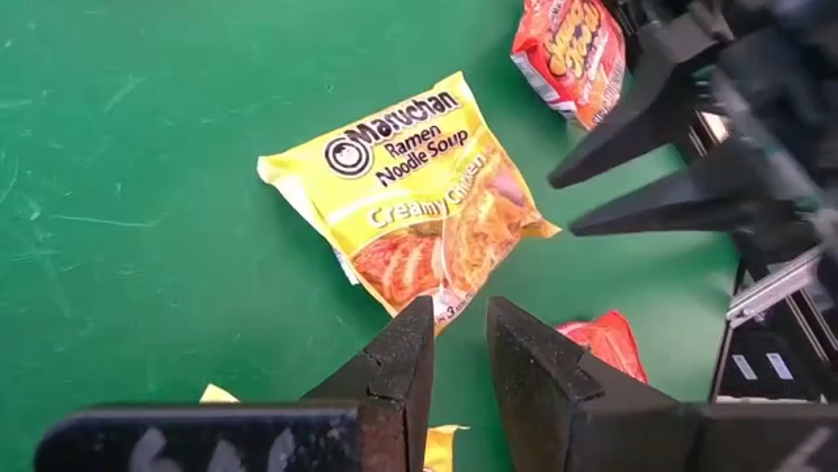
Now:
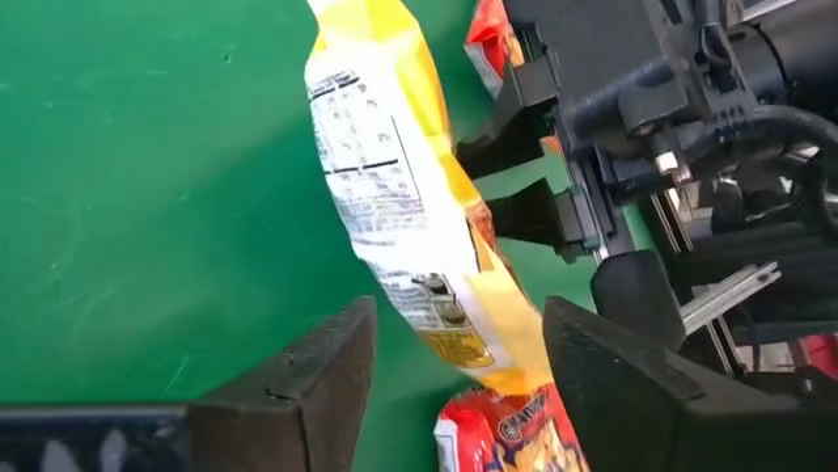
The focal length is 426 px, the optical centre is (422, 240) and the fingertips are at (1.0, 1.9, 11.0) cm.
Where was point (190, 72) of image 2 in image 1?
[306, 99]
